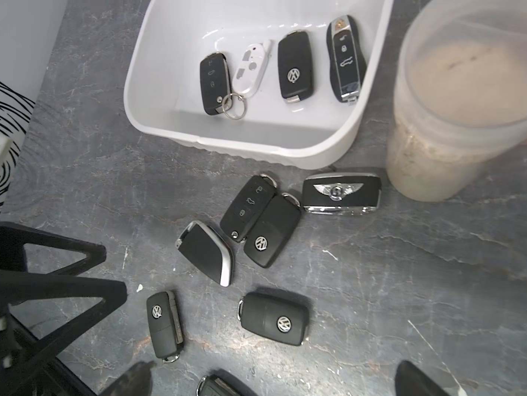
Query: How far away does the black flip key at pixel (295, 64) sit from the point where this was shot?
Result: 24.7 centimetres
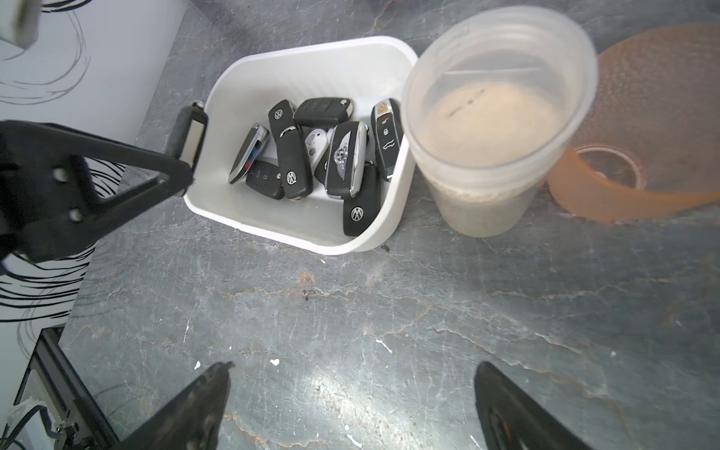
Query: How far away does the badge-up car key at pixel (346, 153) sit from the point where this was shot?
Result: 22.6 centimetres
